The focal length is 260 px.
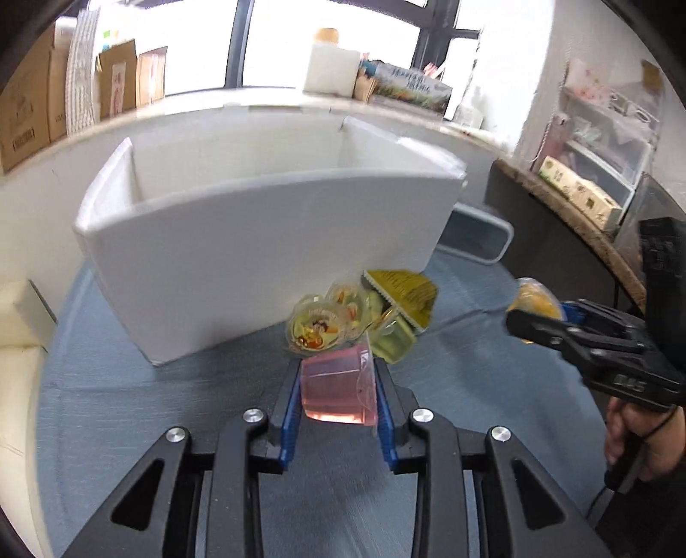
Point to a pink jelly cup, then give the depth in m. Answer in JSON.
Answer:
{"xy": [339, 389], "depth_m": 0.096}

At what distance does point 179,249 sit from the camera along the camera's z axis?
11.4 cm

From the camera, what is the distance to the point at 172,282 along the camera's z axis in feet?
0.409

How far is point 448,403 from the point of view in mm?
181

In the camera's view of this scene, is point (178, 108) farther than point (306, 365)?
Yes

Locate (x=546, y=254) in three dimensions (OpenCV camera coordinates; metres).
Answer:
(0.905, -0.186, 0.877)

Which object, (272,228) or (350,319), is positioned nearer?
(272,228)

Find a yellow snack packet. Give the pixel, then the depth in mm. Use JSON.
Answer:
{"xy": [405, 290], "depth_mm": 211}

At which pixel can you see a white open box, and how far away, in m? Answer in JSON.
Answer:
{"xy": [266, 241], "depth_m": 0.144}

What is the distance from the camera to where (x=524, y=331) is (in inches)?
5.29

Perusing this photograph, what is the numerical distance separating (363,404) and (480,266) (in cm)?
30.6

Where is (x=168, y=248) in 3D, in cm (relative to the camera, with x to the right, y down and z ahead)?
(-8.5, -2.4, 11.0)

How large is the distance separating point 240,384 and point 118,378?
0.334 ft

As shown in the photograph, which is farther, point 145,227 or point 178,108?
point 178,108

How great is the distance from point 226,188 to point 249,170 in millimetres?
214

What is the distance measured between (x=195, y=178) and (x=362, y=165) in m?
0.210

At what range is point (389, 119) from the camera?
1.346 ft

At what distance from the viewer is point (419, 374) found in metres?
0.196

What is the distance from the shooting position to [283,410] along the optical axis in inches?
3.15

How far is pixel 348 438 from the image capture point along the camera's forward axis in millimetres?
154
